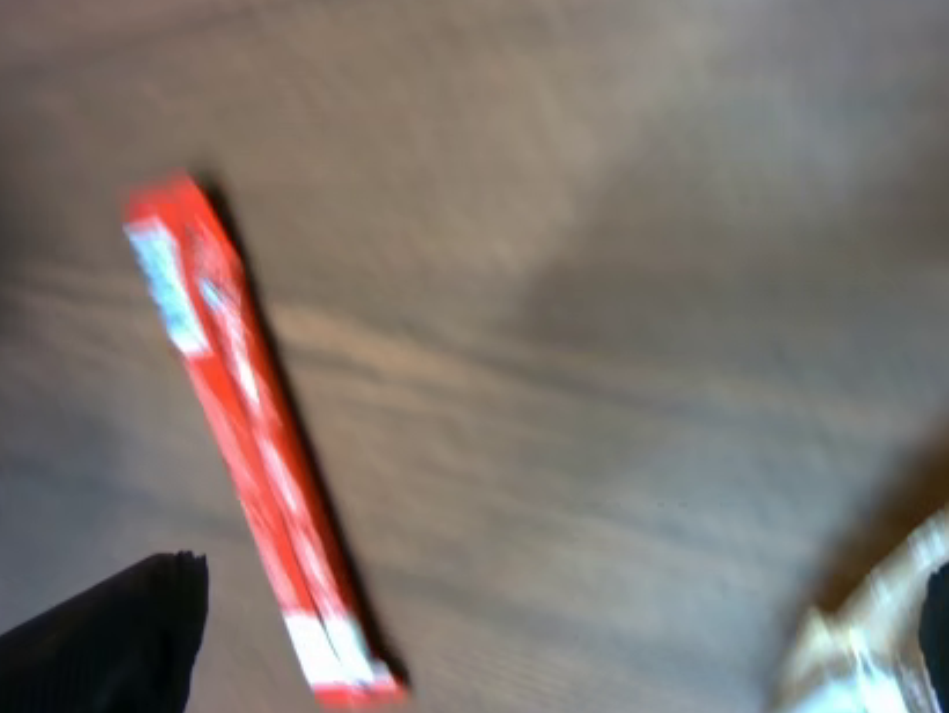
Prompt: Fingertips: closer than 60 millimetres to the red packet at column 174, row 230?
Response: no

